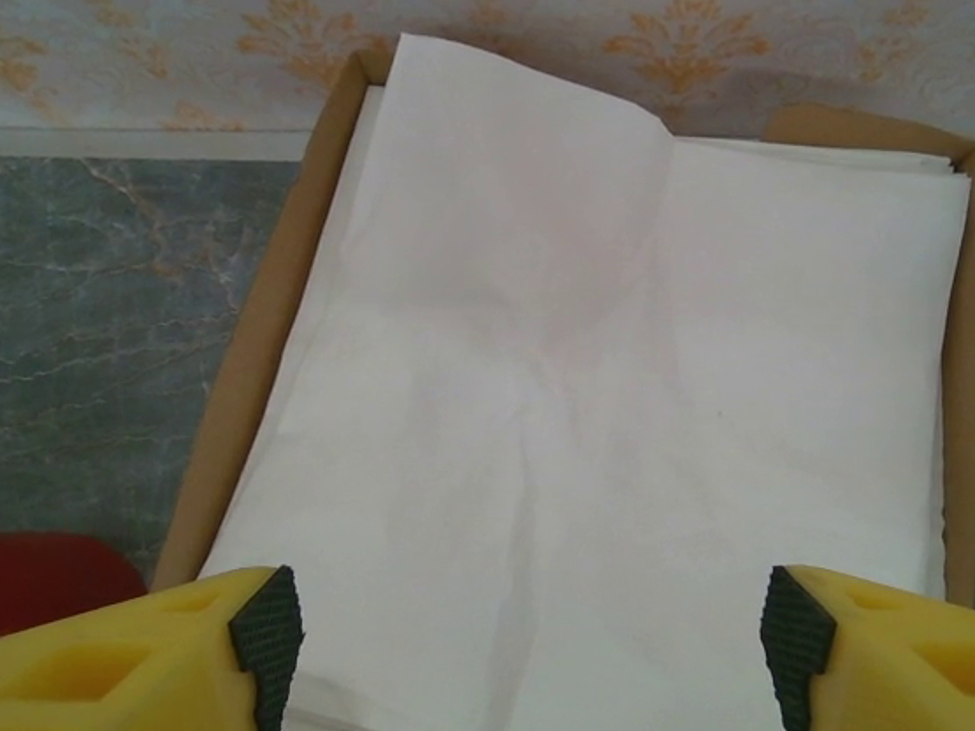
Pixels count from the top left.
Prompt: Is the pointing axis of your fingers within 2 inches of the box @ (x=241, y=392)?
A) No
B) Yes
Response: A

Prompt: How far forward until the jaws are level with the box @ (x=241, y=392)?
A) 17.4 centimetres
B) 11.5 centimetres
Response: B

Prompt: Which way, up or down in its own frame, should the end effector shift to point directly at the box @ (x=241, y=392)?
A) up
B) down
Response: B

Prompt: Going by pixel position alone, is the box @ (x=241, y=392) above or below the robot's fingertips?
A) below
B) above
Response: B

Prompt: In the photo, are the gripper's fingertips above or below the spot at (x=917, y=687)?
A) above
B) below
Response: A

